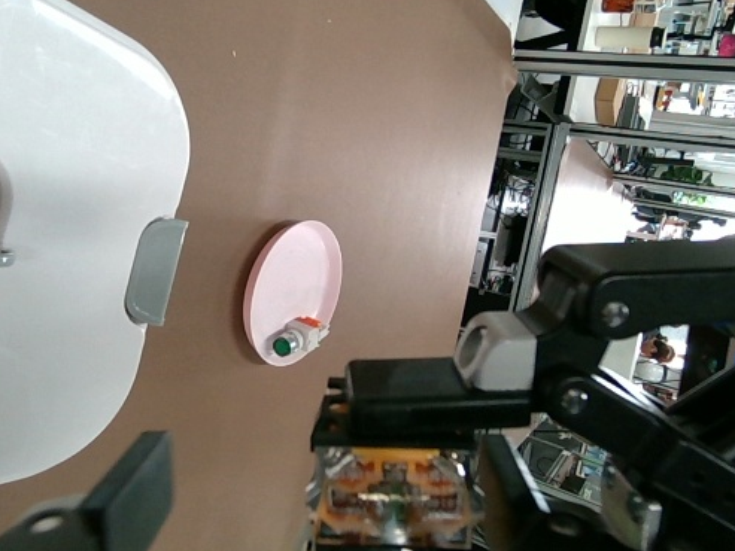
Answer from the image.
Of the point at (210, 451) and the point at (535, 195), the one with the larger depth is the point at (535, 195).
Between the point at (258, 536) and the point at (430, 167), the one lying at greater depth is the point at (430, 167).
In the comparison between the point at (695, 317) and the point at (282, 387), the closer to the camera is the point at (695, 317).
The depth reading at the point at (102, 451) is 52.6 centimeters.
